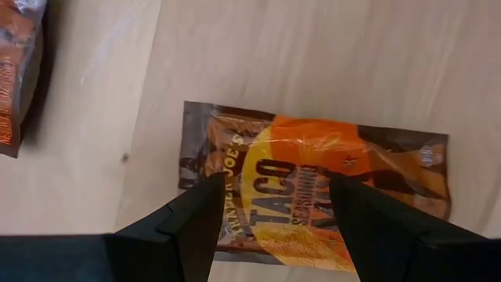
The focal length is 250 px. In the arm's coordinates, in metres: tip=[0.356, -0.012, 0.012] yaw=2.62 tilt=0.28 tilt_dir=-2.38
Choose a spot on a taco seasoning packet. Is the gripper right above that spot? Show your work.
Taco seasoning packet: pixel (314, 192)
Spot straight below the gripper: (273, 184)
Gap right in the picture ≈ 0.019 m
Gap up in the picture ≈ -0.004 m
Picture right, in the arm's axes = (cos(yaw), sin(yaw)) = (cos(2.62), sin(2.62)) = (-0.867, 0.498)
Picture up, in the arm's axes = (-sin(yaw), cos(yaw)) = (-0.498, -0.867)
Move = gap right · picture right + gap up · picture up = 0.019 · (-0.867, 0.498) + (-0.004) · (-0.498, -0.867) = (-0.014, 0.013) m
Target = tip + move = (0.356, -0.012) + (-0.014, 0.013) = (0.342, 0.001) m
Distance to move = √((-0.014)² + 0.013²) = 0.019 m
Lined up (within 0.02 m)? 0.019 < 0.02, so yes
